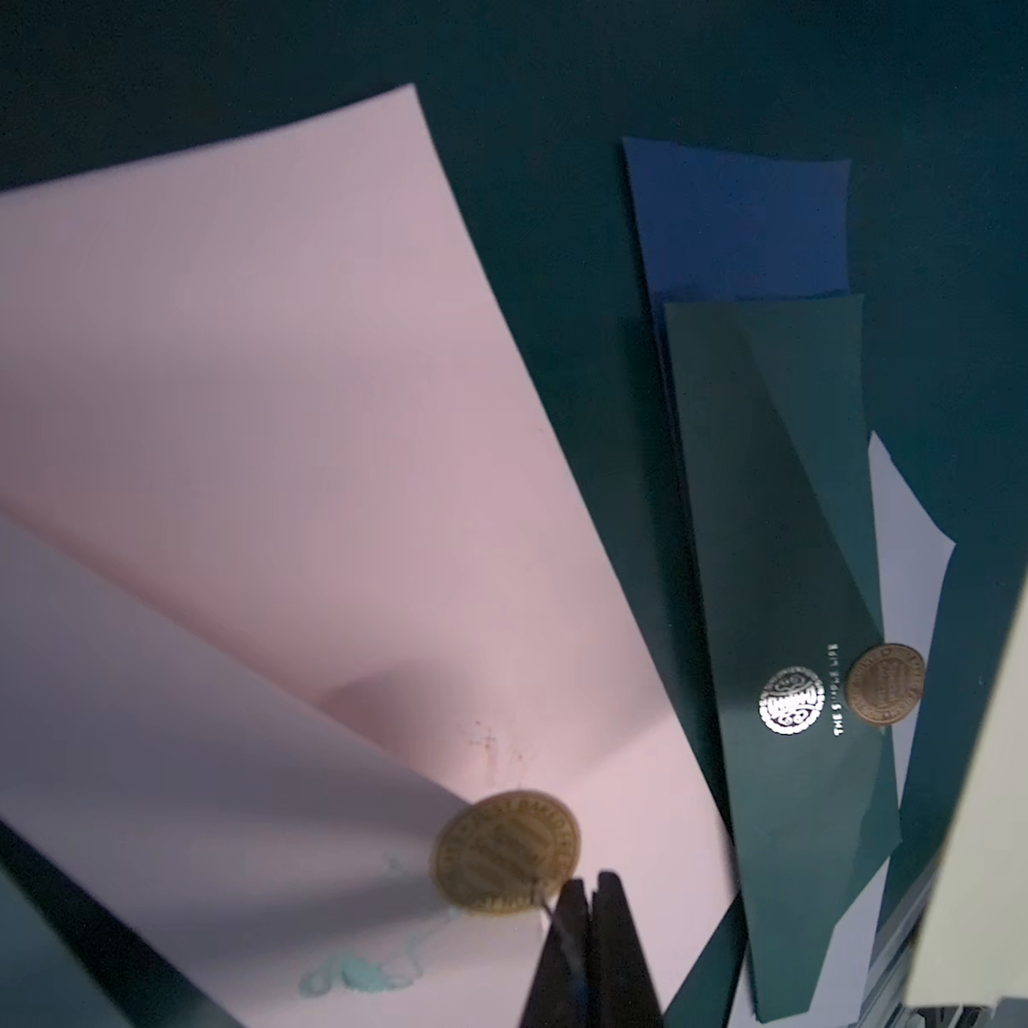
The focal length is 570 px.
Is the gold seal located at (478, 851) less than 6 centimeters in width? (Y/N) Y
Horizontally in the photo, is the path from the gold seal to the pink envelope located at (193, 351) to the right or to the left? left
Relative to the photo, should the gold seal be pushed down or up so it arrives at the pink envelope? up
